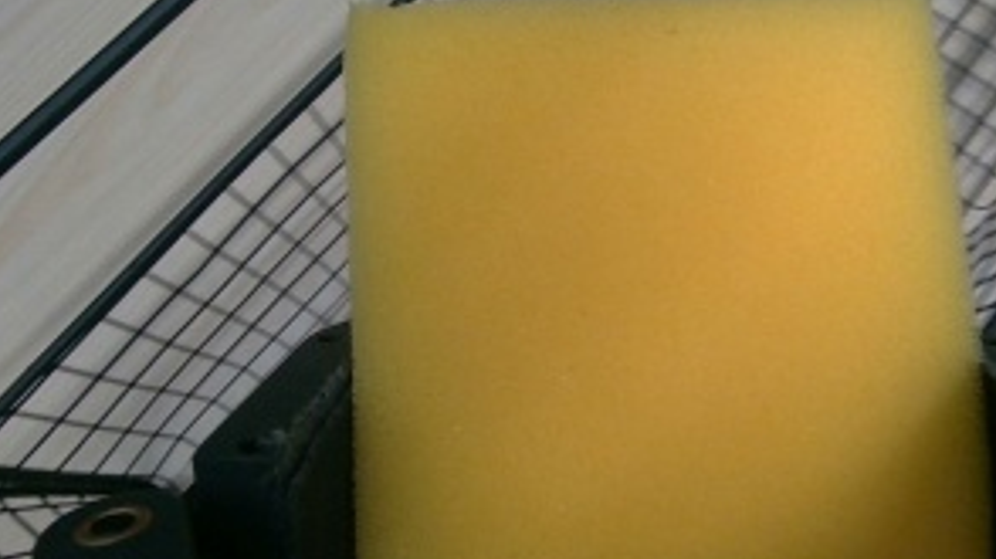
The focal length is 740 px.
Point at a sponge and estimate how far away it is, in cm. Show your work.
Position in the image: (665, 364)
Endpoints: (352, 366), (975, 350)
Apparent size = sqrt((975 - 352)^2 + (366 - 350)^2) = 623 px
Physical size: about 6.9 cm
Depth = focal length * physical size / apparent size = 740 * 6.9 / 623 = 8.2 cm
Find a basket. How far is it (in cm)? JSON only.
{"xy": [208, 347], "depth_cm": 22.9}
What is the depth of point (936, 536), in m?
0.078
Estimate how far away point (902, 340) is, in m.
0.080
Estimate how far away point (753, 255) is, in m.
0.080
